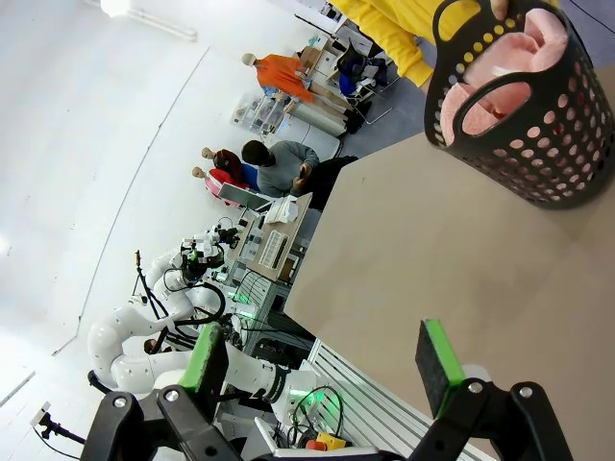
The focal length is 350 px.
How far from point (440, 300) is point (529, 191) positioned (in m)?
0.258

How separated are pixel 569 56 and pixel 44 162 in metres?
4.804

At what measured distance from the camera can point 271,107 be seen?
4325 mm

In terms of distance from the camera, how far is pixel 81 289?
3682 mm

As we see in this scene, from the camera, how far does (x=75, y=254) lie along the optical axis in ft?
11.934

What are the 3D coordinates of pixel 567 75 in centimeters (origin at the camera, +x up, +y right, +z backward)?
(14.4, 23.1, -22.4)

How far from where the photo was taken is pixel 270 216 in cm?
279.7

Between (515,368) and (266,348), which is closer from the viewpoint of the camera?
(515,368)

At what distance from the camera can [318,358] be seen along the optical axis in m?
1.146

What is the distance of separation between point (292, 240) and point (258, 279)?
484 millimetres

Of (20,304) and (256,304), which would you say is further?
(20,304)

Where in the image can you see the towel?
[502,58]

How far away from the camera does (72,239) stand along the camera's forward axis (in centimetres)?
361.3

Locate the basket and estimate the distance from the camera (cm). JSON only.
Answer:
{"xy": [538, 126], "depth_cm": 26.6}

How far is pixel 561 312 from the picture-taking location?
337 millimetres

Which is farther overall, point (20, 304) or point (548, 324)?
point (20, 304)

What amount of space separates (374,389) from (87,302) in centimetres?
416.9

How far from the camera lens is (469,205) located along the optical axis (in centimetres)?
58.2

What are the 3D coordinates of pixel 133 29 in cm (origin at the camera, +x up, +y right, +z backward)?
(275.6, -233.4, -360.8)
